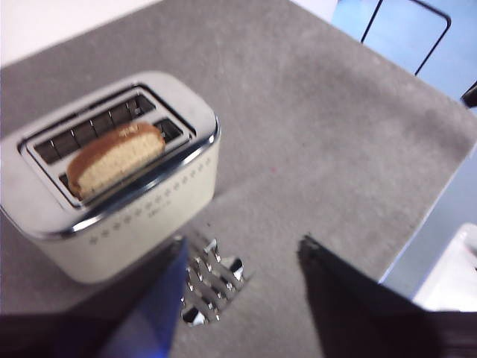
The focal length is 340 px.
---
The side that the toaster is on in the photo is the left.
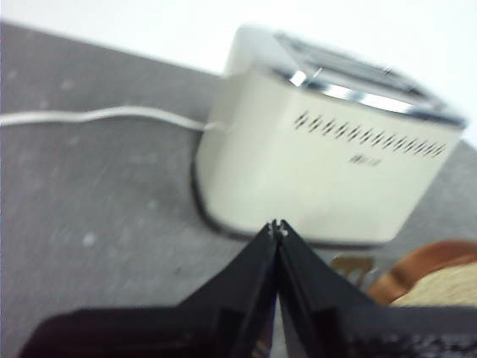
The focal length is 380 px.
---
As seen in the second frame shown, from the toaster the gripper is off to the left.
